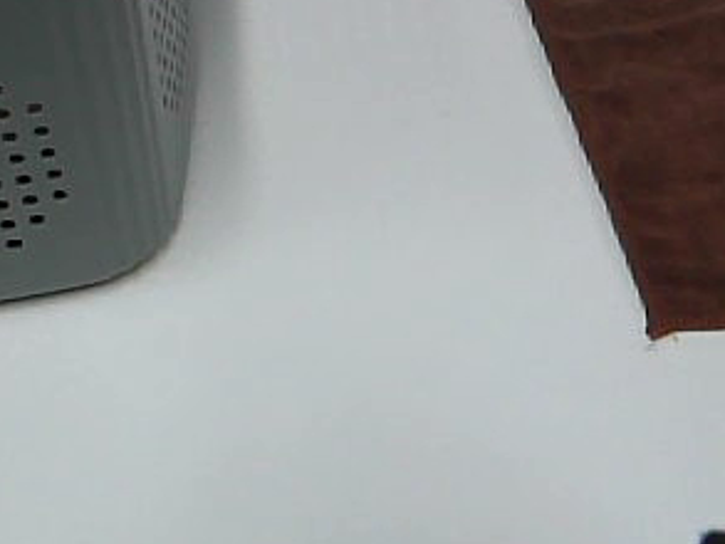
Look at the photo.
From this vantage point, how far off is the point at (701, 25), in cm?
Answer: 57.5
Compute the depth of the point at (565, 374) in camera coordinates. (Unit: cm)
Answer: 44.5
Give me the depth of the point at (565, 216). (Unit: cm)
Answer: 49.9
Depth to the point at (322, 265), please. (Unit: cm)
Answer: 48.3
